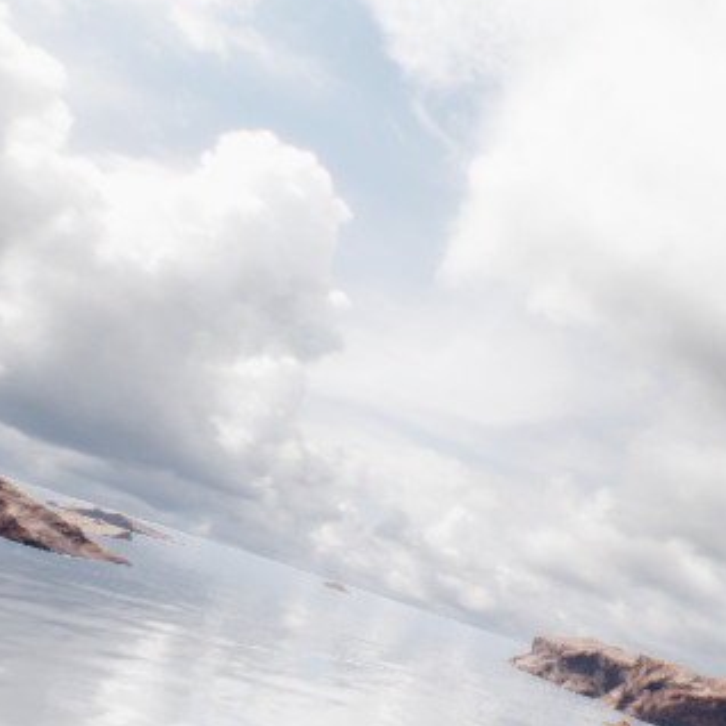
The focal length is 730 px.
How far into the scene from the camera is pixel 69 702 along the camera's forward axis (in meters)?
47.4

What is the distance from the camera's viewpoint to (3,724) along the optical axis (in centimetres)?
3990

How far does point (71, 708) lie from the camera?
1811 inches

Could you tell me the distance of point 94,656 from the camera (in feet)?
204

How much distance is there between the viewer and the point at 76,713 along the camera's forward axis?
4535 cm

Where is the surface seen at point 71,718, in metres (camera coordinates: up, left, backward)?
(-21.98, 17.46, -44.19)

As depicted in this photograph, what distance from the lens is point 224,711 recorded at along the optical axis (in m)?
56.0

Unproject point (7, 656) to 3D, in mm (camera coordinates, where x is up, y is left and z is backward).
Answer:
(-21981, 25525, -54357)

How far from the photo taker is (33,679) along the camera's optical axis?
1981 inches

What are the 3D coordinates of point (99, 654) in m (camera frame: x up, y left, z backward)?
(-25.81, 22.46, -63.50)

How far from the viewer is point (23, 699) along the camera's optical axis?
45.2 metres

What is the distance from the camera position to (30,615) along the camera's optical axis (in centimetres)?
7191
